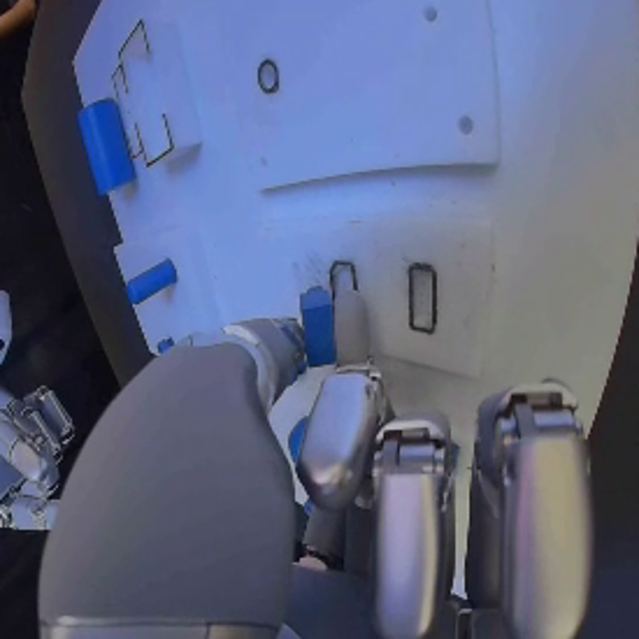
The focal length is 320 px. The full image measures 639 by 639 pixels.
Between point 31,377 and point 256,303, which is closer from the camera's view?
point 256,303

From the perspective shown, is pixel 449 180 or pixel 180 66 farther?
pixel 180 66

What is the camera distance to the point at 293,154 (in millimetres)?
136

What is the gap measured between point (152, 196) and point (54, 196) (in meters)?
0.349

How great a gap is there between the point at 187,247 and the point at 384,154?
0.149 metres

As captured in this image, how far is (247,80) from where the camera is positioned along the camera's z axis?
0.440 ft

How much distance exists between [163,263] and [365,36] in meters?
0.181

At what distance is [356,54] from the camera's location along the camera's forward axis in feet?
0.344

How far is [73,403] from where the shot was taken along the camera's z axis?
856 mm

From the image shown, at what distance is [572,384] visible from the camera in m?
0.105

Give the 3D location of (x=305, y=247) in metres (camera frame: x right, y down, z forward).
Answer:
(-0.007, -0.028, 0.152)

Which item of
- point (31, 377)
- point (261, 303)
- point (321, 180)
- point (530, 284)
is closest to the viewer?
point (530, 284)

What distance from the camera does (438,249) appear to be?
0.116 m

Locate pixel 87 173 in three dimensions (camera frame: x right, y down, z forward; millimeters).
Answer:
(-258, -145, 289)

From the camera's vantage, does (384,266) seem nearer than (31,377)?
Yes

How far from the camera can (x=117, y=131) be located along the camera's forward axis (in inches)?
7.86

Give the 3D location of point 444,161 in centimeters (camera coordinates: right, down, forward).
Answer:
(4.4, -4.5, 10.3)

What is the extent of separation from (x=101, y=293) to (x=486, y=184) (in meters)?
0.483

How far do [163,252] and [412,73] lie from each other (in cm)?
19.6

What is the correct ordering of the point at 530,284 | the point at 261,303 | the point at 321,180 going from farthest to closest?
the point at 261,303
the point at 321,180
the point at 530,284

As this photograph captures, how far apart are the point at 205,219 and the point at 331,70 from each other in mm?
117

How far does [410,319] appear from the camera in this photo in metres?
0.133

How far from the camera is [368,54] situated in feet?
0.336
